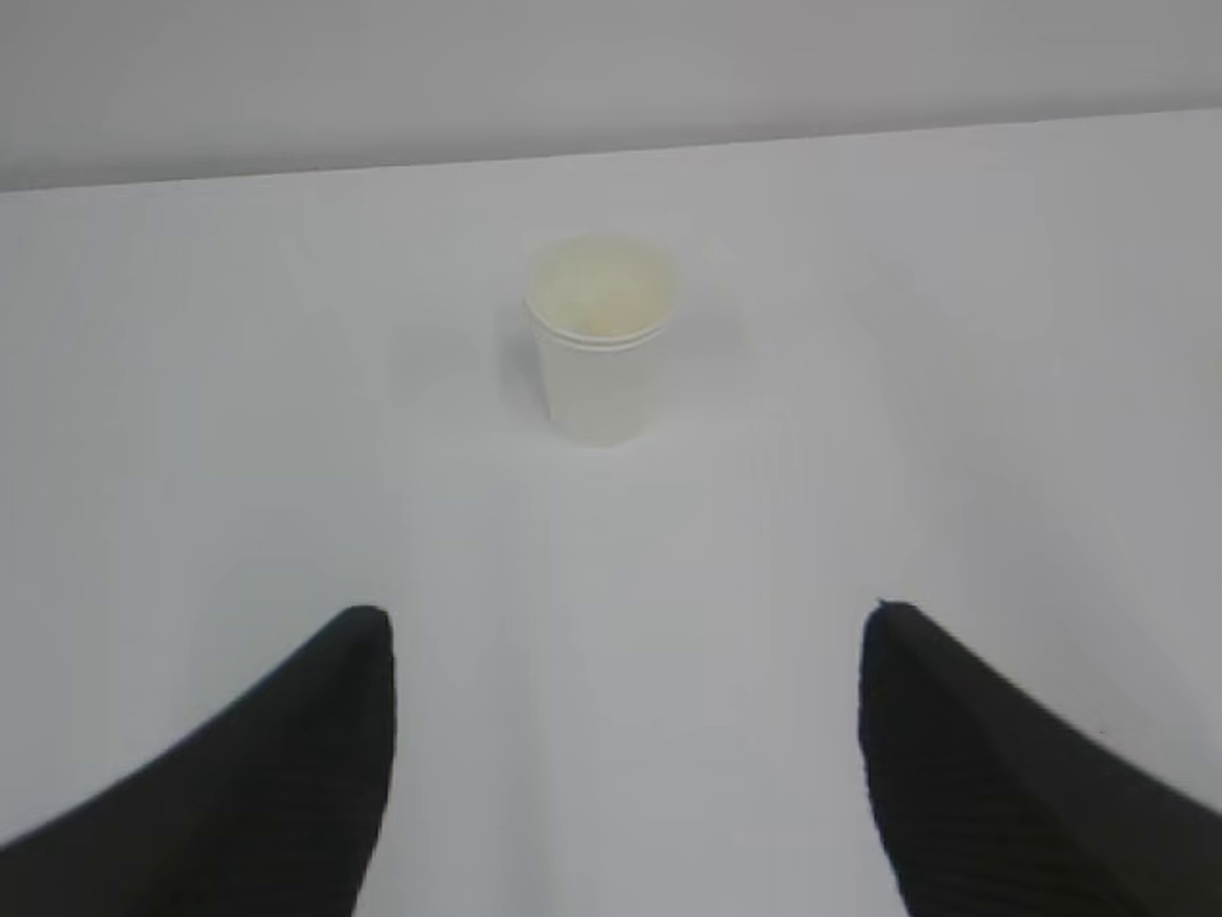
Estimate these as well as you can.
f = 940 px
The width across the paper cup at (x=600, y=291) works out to 0.054 m.
